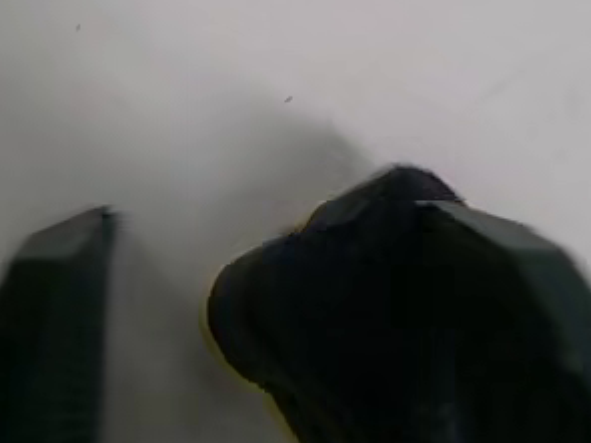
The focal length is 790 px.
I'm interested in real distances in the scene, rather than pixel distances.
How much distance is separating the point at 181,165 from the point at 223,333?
0.98 inches

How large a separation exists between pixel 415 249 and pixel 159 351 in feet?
0.114

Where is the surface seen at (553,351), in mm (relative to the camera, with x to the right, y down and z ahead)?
(23, 12, 76)

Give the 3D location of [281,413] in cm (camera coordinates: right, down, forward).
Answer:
(-0.2, 2.6, 10.8)

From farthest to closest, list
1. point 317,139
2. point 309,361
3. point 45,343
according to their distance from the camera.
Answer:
point 317,139
point 309,361
point 45,343

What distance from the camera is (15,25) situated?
0.341ft

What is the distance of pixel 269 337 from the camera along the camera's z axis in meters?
0.096

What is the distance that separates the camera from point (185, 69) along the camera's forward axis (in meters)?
0.116

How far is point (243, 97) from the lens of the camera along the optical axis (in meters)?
0.121

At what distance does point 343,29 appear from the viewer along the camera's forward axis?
0.441ft

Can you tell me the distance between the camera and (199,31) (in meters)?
0.119

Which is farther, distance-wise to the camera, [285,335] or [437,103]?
[437,103]

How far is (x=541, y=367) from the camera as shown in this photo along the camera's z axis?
0.253 ft

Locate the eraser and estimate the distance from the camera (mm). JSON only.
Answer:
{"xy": [331, 289], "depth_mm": 96}

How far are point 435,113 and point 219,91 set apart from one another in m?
0.041

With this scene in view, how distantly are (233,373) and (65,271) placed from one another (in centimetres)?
3.6

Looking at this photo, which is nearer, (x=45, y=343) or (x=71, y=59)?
(x=45, y=343)

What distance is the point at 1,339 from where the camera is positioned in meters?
0.070
